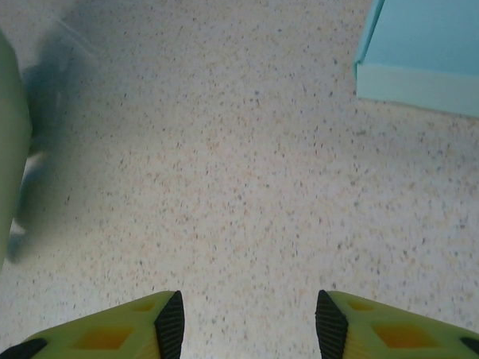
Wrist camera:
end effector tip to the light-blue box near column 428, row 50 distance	222 millimeters
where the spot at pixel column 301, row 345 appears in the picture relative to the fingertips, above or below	below
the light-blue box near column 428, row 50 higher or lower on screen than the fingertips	higher
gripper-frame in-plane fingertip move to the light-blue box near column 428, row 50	127 millimeters right and 65 millimeters up
